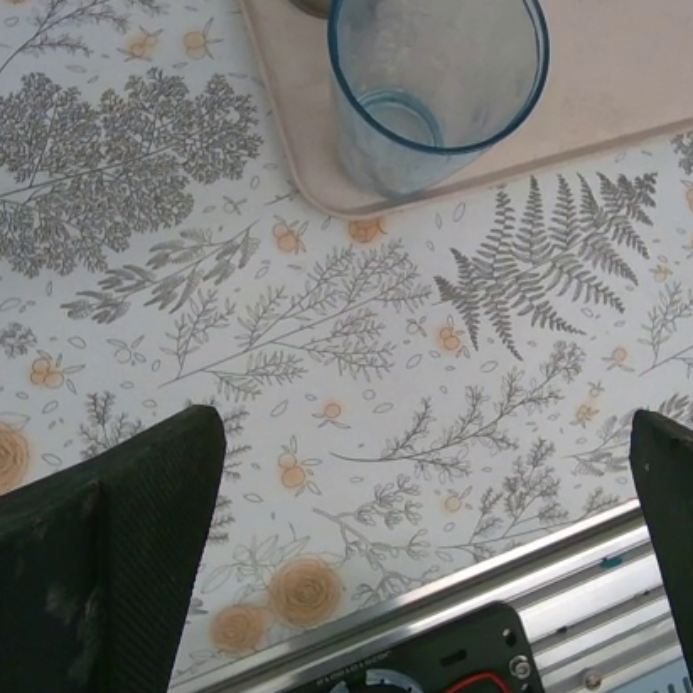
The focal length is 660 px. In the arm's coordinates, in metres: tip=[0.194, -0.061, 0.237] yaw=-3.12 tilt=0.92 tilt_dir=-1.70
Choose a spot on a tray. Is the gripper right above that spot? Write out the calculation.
Tray: pixel (682, 32)
Going straight down, the gripper lands at: (353, 384)
Error right in the picture ≈ 0.206 m
Error up in the picture ≈ 0.219 m
Picture right, in the arm's axes = (cos(yaw), sin(yaw)) = (cos(-3.12), sin(-3.12)) = (-1.000, -0.022)
Picture up, in the arm's axes = (-sin(yaw), cos(yaw)) = (0.022, -1.000)
Move = error right × picture right + error up × picture up = 0.206 × (-1.000, -0.022) + 0.219 × (0.022, -1.000) = (-0.201, -0.224) m
Target = tip + move = (0.194, -0.061) + (-0.201, -0.224) = (-0.007, -0.285) m
Length of the move = √((-0.201)² + (-0.224)²) = 0.301 m
Lined up (within 0.02 m)? 0.301 ≥ 0.02, so no
